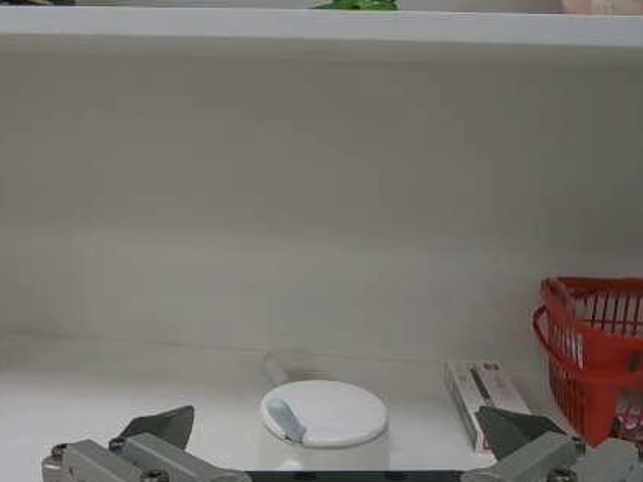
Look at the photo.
is pixel (158, 380) nearer to camera compared to the white mug at (323, 423)
Reply YES or NO.
NO
What's the spatial distance between pixel (319, 214) and the white mug at (323, 423) in m?
0.332
Given 2 m, is pixel (319, 214) nearer the camera than that? Reply YES or NO.
YES
